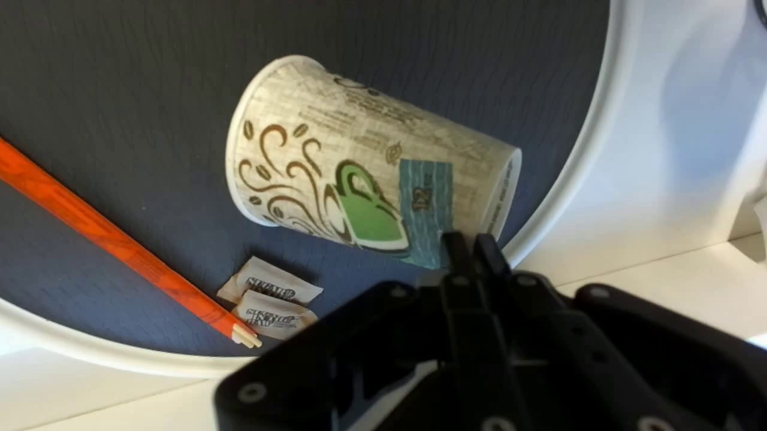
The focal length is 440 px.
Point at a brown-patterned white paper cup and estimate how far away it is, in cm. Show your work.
Pixel: (365, 149)
Opposite edges: (348, 245), (389, 97)
Span in pixels = √((389 - 348)² + (245 - 97)²) = 154 px
Actual span ≈ 6.3 cm
Distance = focal length × actual span / span in pixels = 440 × 6.3 / 154 = 18.0 cm
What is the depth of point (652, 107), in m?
0.32
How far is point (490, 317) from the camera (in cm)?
10.2
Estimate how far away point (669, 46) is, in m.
0.29
